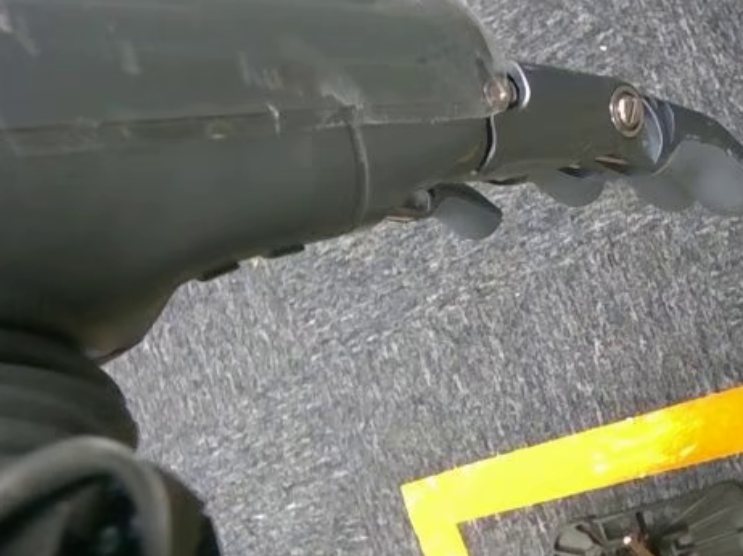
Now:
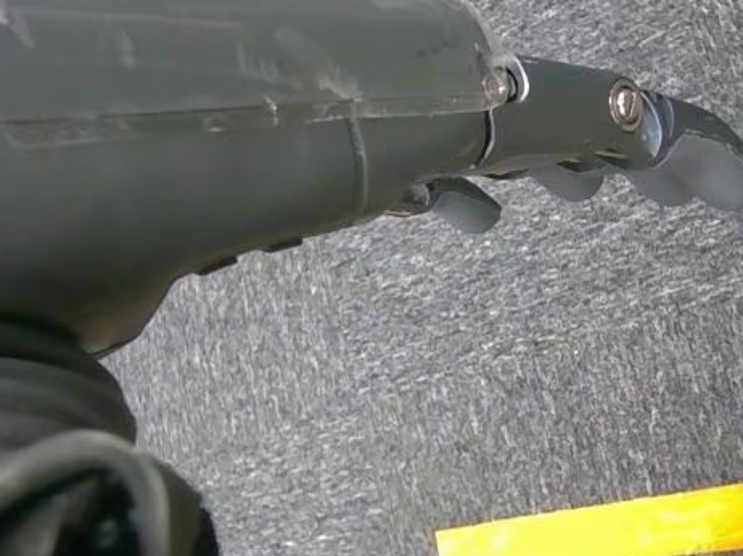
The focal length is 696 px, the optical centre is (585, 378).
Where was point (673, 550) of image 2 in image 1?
[627, 474]
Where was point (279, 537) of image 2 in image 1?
[248, 512]
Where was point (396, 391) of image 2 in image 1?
[348, 353]
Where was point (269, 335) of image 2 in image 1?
[216, 313]
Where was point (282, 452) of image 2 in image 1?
[242, 427]
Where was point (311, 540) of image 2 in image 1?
[280, 510]
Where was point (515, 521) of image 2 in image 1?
[476, 465]
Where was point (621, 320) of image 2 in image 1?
[557, 258]
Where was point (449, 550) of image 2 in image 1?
[416, 501]
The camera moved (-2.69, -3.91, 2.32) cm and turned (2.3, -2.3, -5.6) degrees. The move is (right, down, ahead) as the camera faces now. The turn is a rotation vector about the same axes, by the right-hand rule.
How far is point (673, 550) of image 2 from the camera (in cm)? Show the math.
In image 1: (627, 474)
Lens distortion: small
With the camera's turn undone = (627, 474) rotated by (-2.3, 2.3, 5.6) degrees = (644, 508)
Shift in y = 508 − 550 = -42 px
Pixels from centre = 508 − 378 = 130 px
Depth = (focal length × move down − pixels from centre × move ahead) / shift = (696 × (-3.91) − 130 × 2.32) / (-42) = (-2721.36 − 301.6) / (-42) = -3022.96 / (-42) = 72.0 cm
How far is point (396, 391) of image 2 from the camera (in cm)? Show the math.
In image 1: (348, 353)
Lens distortion: small
With the camera's turn undone = (348, 353) rotated by (-2.3, 2.3, 5.6) degrees = (381, 360)
Shift in y = 360 − 391 = -31 px
Pixels from centre = 360 − 378 = -18 px
Depth = (focal length × move down − pixels from centre × move ahead) / shift = (696 × (-3.91) − (-18) × 2.32) / (-31) = (-2721.36 − (-41.76)) / (-31) = -2679.6 / (-31) = 86.4 cm
